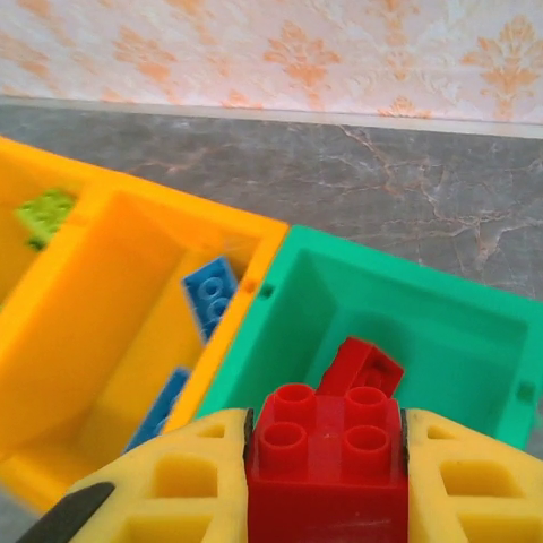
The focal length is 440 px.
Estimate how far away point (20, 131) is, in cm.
42.5
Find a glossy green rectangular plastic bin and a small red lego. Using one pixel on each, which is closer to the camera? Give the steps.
Glossy green rectangular plastic bin: at (472, 344), depth ≈ 22.2 cm
Small red lego: at (326, 455), depth ≈ 7.1 cm
Depths: 7.1 < 22.2
Answer: small red lego
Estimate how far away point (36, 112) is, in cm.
43.1
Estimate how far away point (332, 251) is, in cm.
19.8
